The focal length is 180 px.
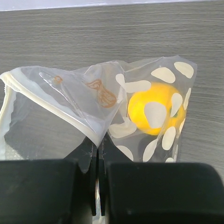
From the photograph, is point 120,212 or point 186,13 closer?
point 120,212

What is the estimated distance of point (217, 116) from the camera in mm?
303

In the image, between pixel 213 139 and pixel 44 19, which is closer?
pixel 213 139

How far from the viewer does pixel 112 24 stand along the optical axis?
36.5cm

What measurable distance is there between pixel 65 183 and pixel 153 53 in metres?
0.338

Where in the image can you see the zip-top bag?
(69, 103)

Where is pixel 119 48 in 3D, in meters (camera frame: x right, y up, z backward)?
(0.015, 0.124, -0.358)

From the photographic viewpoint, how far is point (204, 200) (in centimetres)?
3.1

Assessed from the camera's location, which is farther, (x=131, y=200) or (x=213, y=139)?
(x=213, y=139)

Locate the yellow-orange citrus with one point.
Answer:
(158, 108)

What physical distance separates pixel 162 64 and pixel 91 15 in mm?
186

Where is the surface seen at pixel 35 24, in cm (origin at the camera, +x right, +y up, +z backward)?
(-18.3, 20.9, -42.6)

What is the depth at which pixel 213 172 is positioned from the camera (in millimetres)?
35

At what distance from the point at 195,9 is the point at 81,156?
343 millimetres

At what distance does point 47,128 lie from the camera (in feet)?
1.327

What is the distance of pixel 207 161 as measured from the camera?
30.5cm

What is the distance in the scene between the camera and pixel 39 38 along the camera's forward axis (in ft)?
1.383

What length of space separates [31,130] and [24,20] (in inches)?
10.74

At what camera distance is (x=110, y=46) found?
36.5cm
